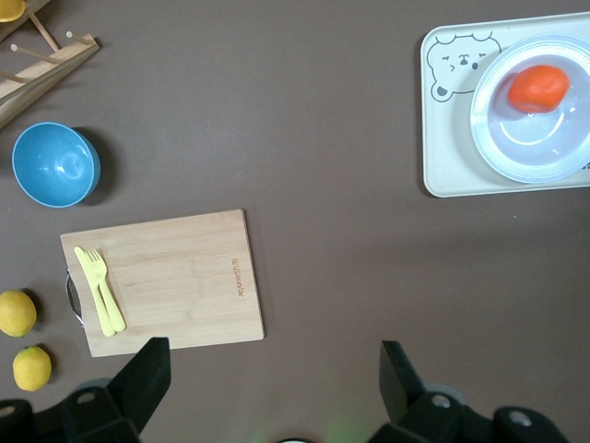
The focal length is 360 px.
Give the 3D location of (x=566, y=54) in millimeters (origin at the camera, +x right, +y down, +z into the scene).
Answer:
(421, -267, 557)

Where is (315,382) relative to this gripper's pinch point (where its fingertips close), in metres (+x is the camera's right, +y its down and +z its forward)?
(0.044, 0.234, 0.508)

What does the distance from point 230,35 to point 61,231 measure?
0.452 metres

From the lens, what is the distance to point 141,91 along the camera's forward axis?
59.2 cm

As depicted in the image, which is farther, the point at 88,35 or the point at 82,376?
the point at 82,376

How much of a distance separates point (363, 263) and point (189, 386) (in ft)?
1.336

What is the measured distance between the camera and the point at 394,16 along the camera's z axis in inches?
21.98

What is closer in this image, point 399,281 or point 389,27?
point 389,27

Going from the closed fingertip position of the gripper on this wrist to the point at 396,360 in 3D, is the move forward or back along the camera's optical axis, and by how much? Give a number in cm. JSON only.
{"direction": "back", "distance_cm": 3.5}

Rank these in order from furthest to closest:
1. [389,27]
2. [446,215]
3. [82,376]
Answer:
[82,376] > [446,215] > [389,27]

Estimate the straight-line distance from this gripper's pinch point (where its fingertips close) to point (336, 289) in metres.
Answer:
0.484

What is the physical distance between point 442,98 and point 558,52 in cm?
18.8

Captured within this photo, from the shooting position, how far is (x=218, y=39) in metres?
0.573

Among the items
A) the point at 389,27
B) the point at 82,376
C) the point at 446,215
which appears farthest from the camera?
the point at 82,376

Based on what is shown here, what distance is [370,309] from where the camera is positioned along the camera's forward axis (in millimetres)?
643

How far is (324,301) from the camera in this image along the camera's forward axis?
644 mm

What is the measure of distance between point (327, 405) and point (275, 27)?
0.676 metres

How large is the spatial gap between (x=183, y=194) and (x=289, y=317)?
0.288 m

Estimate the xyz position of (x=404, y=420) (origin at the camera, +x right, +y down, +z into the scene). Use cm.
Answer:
(2.9, 5.3, 9.6)

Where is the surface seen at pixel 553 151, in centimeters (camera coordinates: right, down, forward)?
(42.0, -12.1, 58.2)

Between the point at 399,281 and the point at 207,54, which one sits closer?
the point at 207,54

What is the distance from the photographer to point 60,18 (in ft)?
1.891

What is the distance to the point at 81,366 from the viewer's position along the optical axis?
0.683 metres

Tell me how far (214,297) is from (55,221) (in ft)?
1.038

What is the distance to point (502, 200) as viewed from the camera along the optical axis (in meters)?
0.600

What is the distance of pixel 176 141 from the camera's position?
0.604 metres

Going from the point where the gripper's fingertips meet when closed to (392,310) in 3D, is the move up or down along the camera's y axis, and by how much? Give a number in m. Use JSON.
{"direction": "down", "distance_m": 0.091}
